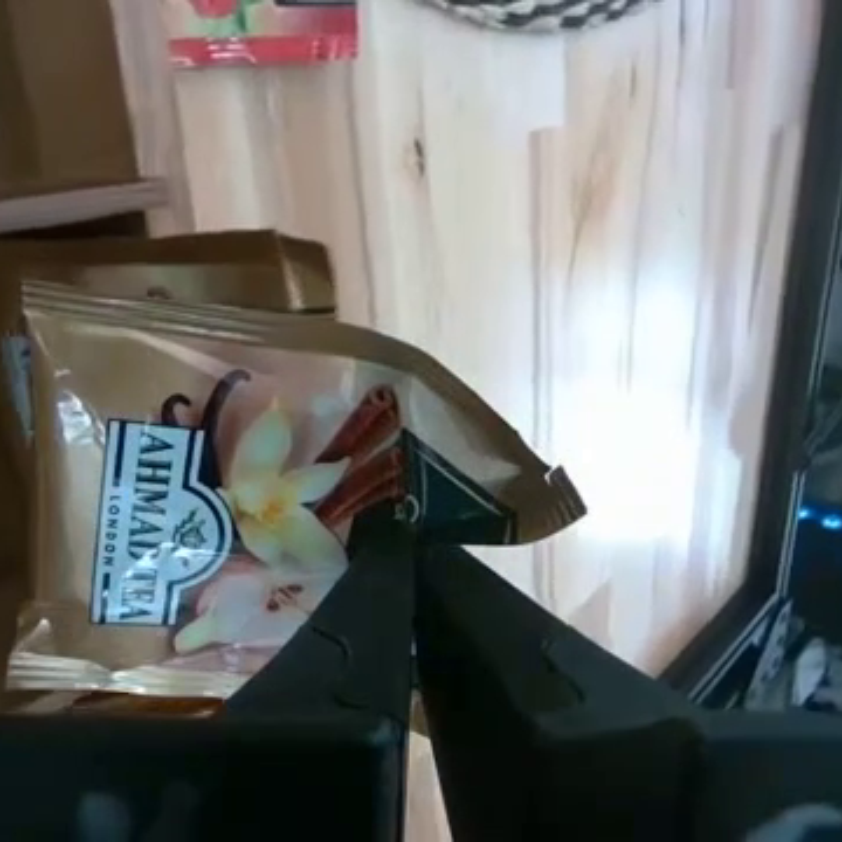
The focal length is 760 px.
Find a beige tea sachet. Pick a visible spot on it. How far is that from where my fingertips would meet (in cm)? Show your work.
Where the fingertips would meet: at (409, 552), depth ≈ 10.9 cm
Beige tea sachet: at (209, 506), depth ≈ 10.7 cm
Ahead = object depth - fingertip depth = 10.7 - 10.9 = -0.2 cm
Right of the fingertips ≈ -2.8 cm
Down from the fingertips ≈ -0.7 cm
Straight-line distance = √(ahead² + right² + down²) = √((-0.2)² + (-2.8)² + (-0.7)²) = 2.9 cm
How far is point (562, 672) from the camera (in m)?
0.065
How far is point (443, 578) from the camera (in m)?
0.088
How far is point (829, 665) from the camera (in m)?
3.654
